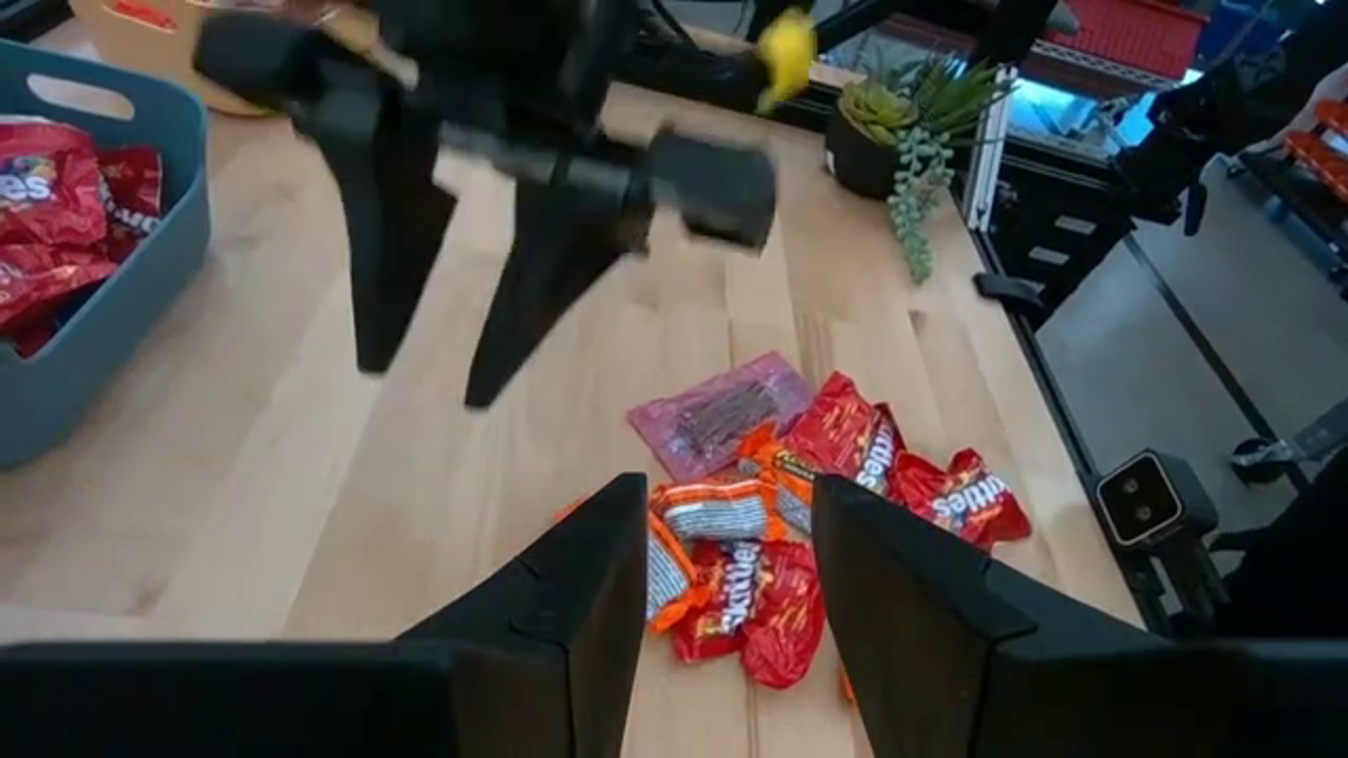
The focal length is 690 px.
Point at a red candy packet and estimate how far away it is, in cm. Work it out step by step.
Position in the image: (961, 497)
Endpoints: (918, 455), (1003, 540)
Size in the image = sqrt((1003 - 918)^2 + (540 - 455)^2) = 120 px
Actual size: about 6.4 cm
Distance = focal length * actual size / size in the image = 690 * 6.4 / 120 = 36.8 cm
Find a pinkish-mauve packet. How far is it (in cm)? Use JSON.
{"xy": [689, 424], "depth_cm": 37.9}
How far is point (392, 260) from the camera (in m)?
0.22
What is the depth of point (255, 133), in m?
0.45
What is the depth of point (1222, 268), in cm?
278.6
